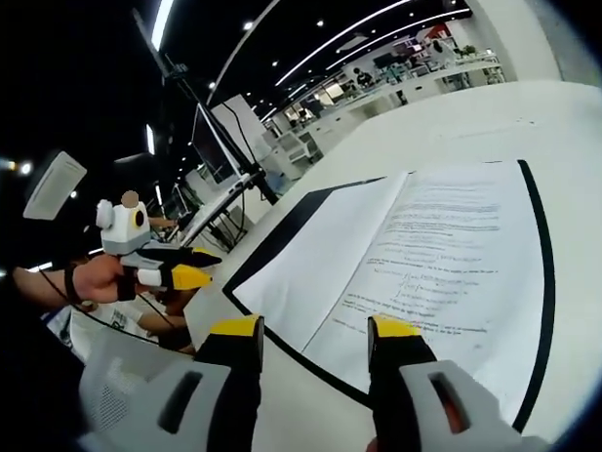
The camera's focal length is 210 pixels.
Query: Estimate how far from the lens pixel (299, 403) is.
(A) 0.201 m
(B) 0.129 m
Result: B
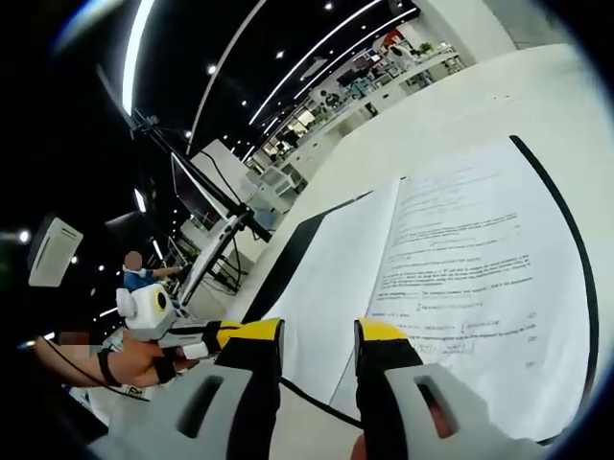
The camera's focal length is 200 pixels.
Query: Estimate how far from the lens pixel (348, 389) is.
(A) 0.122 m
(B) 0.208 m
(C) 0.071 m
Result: A
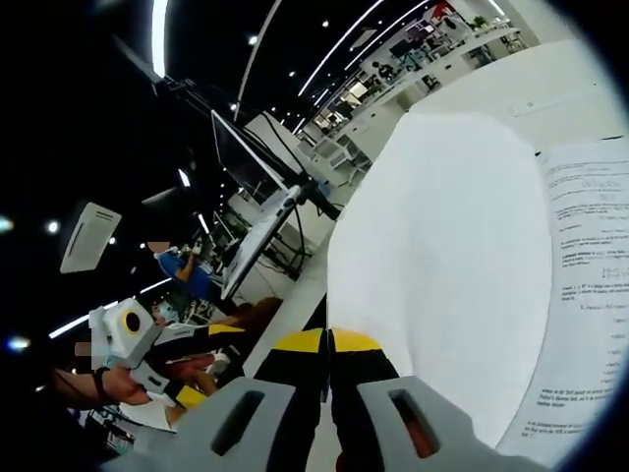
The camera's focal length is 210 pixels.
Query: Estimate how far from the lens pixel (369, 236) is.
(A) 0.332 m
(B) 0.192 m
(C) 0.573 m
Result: A
